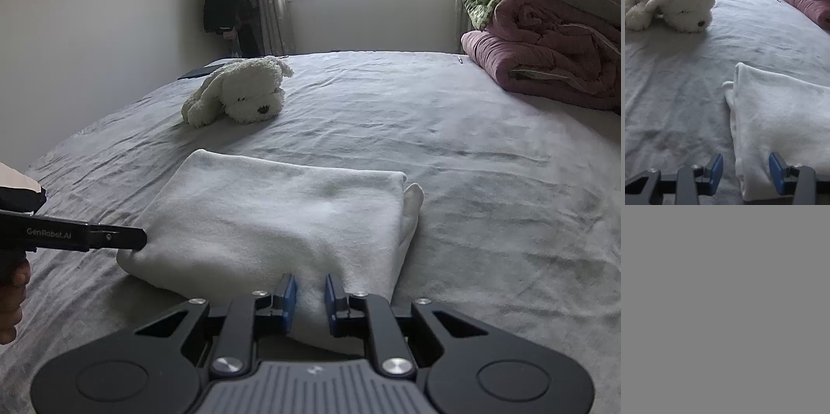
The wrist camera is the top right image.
Operator: closer one? the surface at (755, 193) / the plush dog at pixel (668, 5)
Robot: The surface at (755, 193)
Operator: the surface at (676, 60) or the white garment at pixel (800, 121) nearer to camera
Robot: The white garment at pixel (800, 121)
Operator: Is the surface at (778, 40) nearer than 10 inches to the camera or not? Reply YES or NO.
Robot: NO
